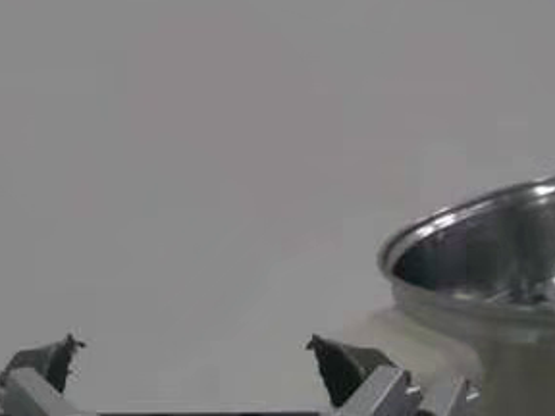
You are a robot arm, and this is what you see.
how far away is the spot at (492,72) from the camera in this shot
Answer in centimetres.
68.7
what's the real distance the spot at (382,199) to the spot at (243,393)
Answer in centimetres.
24.5
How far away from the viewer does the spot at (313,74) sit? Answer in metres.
0.632
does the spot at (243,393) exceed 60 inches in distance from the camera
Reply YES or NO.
NO
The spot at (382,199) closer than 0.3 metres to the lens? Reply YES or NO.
NO
